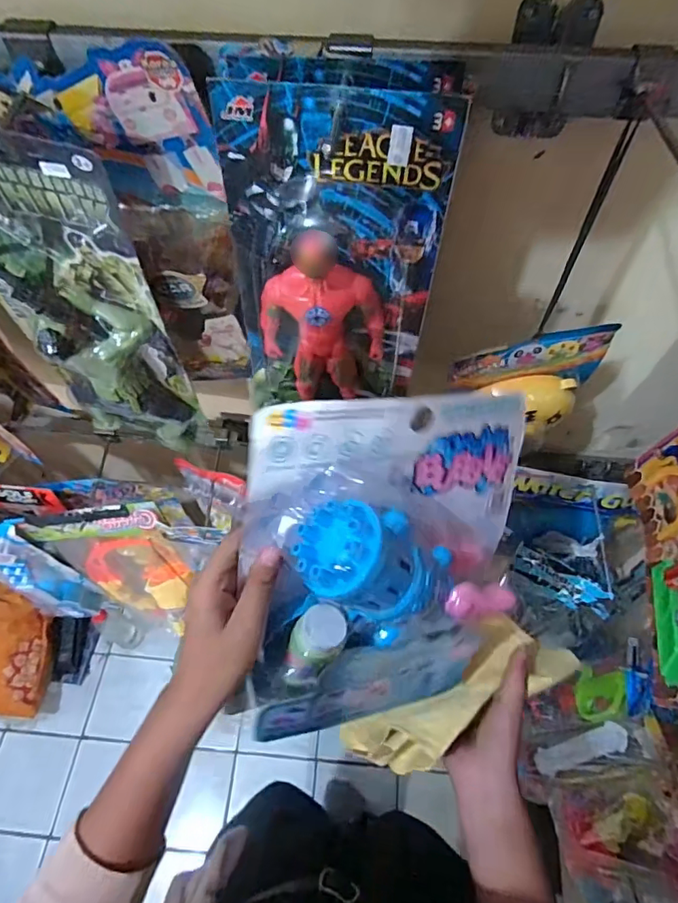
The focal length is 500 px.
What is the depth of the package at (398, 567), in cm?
36.6
